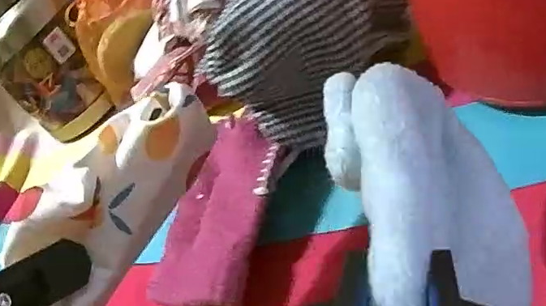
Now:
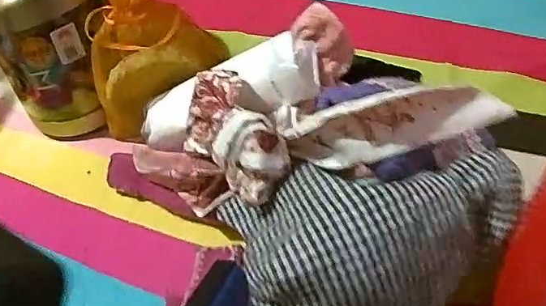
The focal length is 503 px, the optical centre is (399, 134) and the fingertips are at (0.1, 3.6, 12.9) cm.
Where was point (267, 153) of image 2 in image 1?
out of view
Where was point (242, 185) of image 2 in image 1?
[197, 31]
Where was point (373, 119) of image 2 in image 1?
out of view
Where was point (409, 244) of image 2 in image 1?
out of view
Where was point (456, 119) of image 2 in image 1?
out of view
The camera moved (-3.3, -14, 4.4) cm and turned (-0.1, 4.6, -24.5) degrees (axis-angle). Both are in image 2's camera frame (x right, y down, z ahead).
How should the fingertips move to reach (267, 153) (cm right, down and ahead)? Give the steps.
Same point in image 1: out of view, so can't triangulate
Depth ≈ 22.1 cm
Right of the camera ≈ -6.0 cm
Down from the camera ≈ 0.9 cm
Offset = (right, down, depth) − fingertips = (-6.0, 0.9, 22.1) − (0.1, 3.6, 12.9) = (-6.1, -2.7, 9.2) cm
If I closed now, would that point be between the fingertips? no
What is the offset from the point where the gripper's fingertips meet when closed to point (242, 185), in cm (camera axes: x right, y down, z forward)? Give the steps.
Same point in image 1: (197, 31)
Lens distortion: too large to triangulate
Depth ≈ 23.0 cm
Right of the camera ≈ -7.5 cm
Down from the camera ≈ 2.4 cm
Offset = (right, down, depth) − fingertips = (-7.5, 2.4, 23.0) − (0.1, 3.6, 12.9) = (-7.6, -1.2, 10.1) cm
If I closed now, would that point be between the fingertips? no
